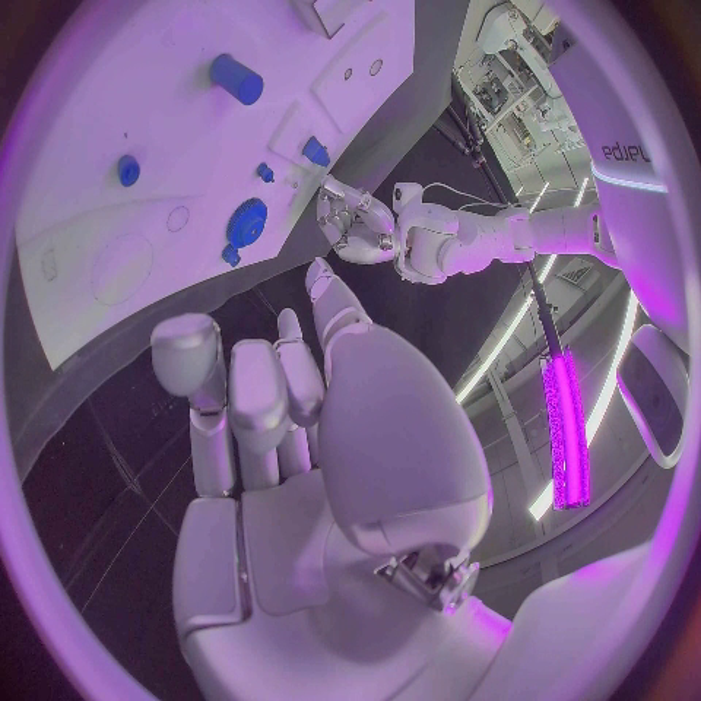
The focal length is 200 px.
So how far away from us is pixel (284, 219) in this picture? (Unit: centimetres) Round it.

31

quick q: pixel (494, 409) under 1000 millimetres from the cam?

No

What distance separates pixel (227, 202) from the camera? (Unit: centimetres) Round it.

17

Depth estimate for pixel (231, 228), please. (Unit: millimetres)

198

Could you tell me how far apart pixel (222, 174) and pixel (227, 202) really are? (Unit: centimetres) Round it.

3

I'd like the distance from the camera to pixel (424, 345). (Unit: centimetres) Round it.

94

